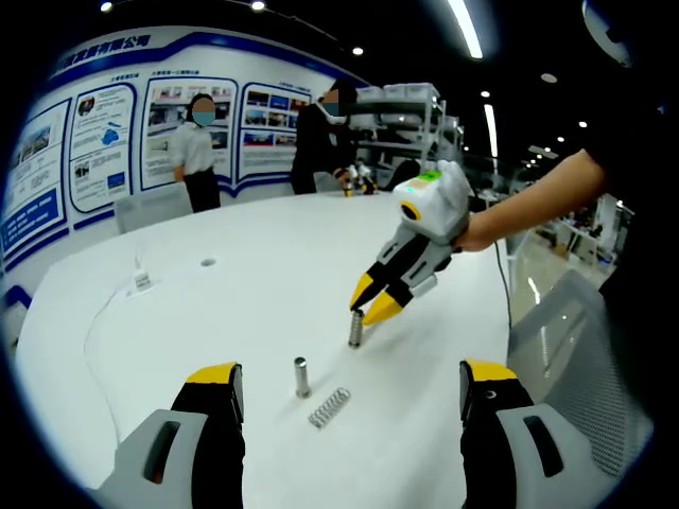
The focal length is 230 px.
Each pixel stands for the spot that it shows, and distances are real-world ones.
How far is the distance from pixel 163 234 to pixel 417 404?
85.4cm

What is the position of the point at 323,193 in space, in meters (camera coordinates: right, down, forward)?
(-0.157, -0.438, 1.432)

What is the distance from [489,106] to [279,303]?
5.151 meters

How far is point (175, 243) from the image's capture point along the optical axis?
54.0 cm

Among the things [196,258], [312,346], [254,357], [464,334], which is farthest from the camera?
[196,258]

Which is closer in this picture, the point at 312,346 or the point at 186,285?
the point at 312,346

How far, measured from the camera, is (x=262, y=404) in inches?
7.54

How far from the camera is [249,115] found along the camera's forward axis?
5.977 ft

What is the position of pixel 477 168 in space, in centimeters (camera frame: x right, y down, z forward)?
(290.3, -203.9, 407.5)

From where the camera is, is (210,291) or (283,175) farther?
(283,175)

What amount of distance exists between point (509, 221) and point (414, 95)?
96.77 inches

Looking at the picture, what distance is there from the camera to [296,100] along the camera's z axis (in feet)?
7.076

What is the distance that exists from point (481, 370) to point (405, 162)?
7.789 ft

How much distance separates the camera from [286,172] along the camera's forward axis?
8.303 ft

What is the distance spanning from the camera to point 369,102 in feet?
7.267

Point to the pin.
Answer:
[301, 376]

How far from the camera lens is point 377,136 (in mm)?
2222

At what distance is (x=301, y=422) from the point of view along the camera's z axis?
18.0 centimetres
